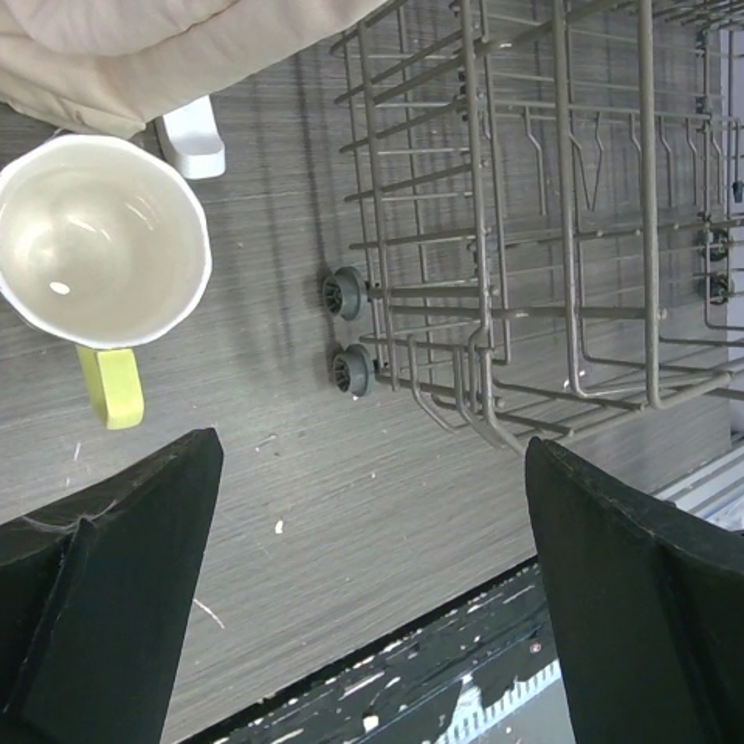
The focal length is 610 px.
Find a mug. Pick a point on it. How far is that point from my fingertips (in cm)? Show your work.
Where the fingertips would meet: at (370, 443), depth ≈ 14.9 cm
Mug: at (95, 231), depth ≈ 31.7 cm
Ahead = object depth − fingertip depth = 31.7 − 14.9 = 16.8 cm
Right of the fingertips ≈ -14.7 cm
Down from the fingertips ≈ -9.2 cm
Total distance = √(ahead² + right² + down²) = √(16.8² + (-14.7)² + (-9.2)²) = 24.1 cm
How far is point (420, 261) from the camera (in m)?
0.44
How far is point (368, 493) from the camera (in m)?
0.45
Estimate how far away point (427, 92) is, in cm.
43.7
